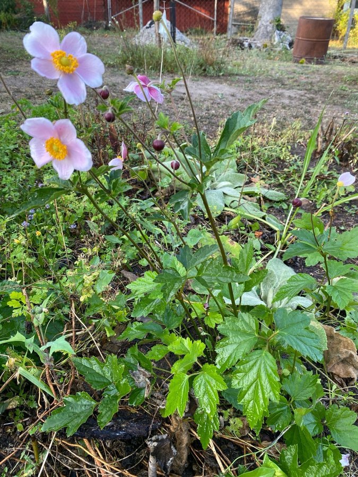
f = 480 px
The distance between the lens and the flower petal at <41, 40> is 41 cm.
The pink anemone flower at <63, 61> has a depth from the camera of 41 cm.
Checking the green leaf at <256, 385> against the spot at <351, 355>, the farther from the camera turns out to be the spot at <351, 355>.
The direct distance between the green leaf at <256, 385> and the flower petal at <41, 40> works out to 37 cm.
The estimated depth of the spot at <251, 388> from the camera is 47 cm.
Seen from the camera, of the spot at <113, 188> and the spot at <44, 404> the further one is the spot at <44, 404>.
Straight-line distance, the spot at <251, 388> to the pink anemone flower at <63, 61>: 34 cm.
